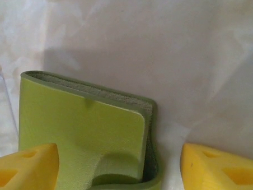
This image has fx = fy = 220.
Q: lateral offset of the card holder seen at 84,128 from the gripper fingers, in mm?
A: Left: 16 mm
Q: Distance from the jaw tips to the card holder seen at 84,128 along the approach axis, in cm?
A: 0.7 cm
